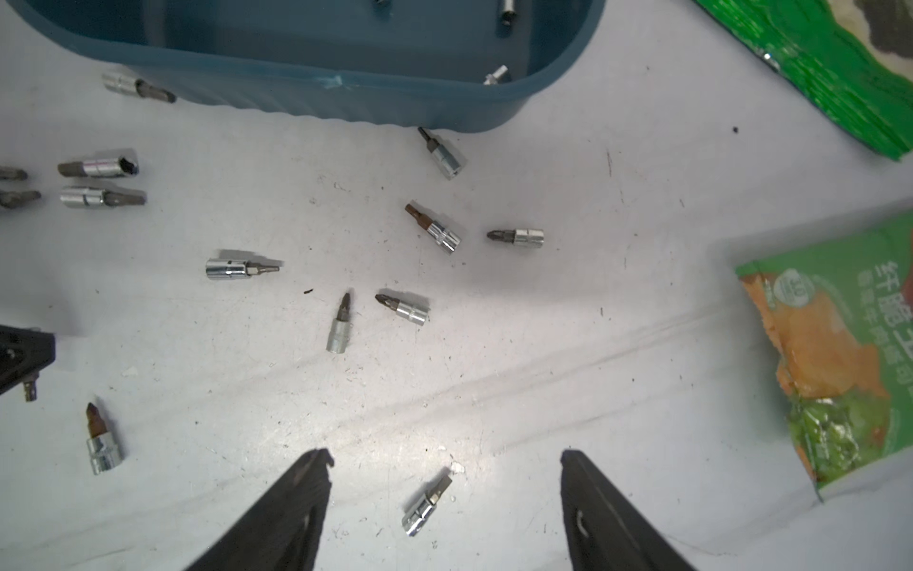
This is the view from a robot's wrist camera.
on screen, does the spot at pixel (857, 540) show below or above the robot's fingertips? In the image, the spot at pixel (857, 540) is below the robot's fingertips.
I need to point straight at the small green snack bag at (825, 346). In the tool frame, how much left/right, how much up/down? The gripper should go 213 mm to the right and 21 mm down.
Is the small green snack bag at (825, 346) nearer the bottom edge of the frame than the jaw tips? No.
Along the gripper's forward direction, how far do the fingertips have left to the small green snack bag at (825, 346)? Approx. 86 mm.
